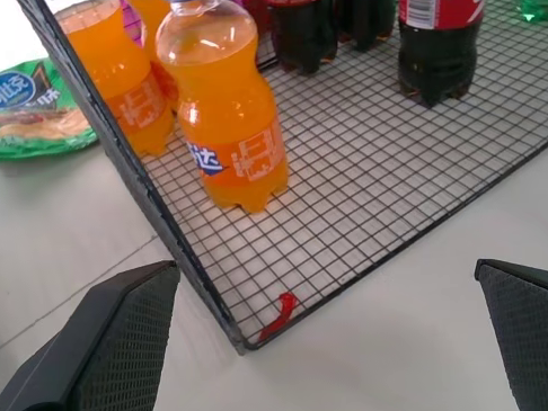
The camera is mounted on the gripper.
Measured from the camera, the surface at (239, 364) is 23.5 centimeters away.
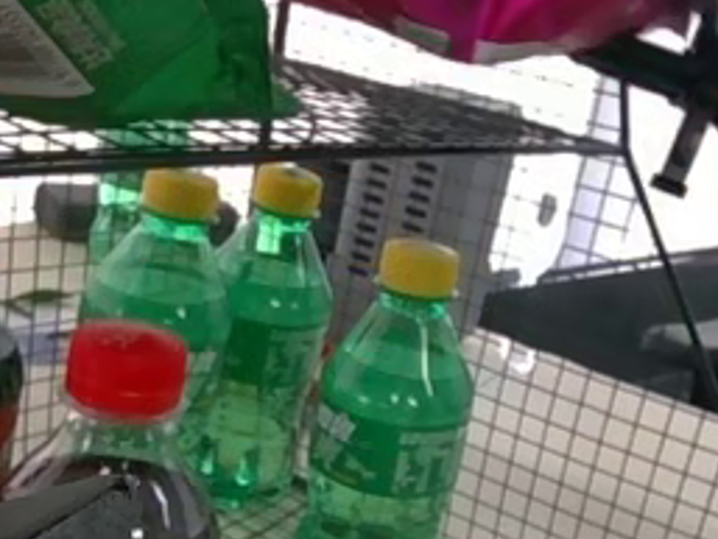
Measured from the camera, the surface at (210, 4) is 19.7 centimeters away.
